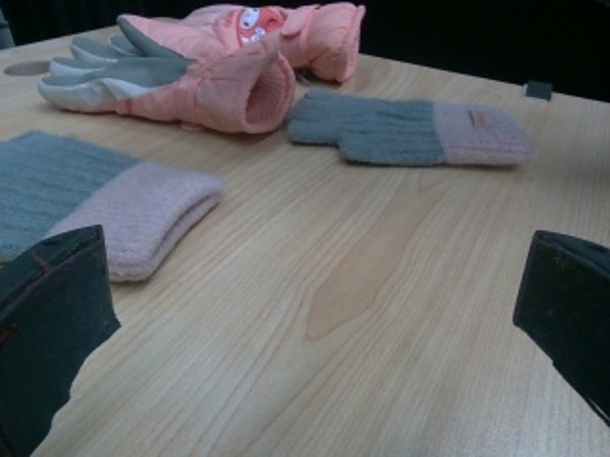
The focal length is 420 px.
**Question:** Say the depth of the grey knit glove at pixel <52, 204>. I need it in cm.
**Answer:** approximately 19.7 centimetres

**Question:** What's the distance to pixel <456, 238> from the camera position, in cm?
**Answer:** approximately 21.5 centimetres

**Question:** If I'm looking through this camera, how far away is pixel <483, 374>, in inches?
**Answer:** approximately 6.0 inches

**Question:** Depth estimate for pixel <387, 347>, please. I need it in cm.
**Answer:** approximately 15.8 centimetres

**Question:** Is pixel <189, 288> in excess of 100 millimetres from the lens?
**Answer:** yep

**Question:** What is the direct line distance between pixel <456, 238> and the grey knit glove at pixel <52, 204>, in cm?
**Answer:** approximately 20.4 centimetres

